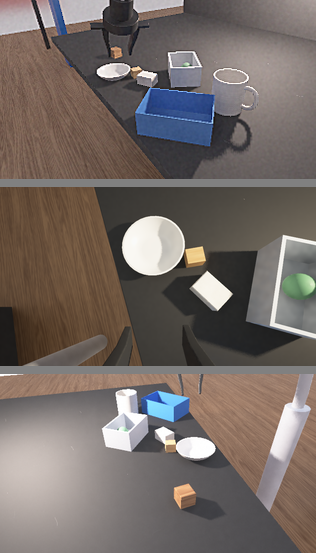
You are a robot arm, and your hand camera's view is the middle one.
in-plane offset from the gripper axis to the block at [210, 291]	right by 89 millimetres, up by 3 millimetres
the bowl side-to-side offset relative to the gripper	left by 5 millimetres
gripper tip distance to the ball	235 millimetres
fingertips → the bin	188 millimetres
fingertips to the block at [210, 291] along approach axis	107 millimetres
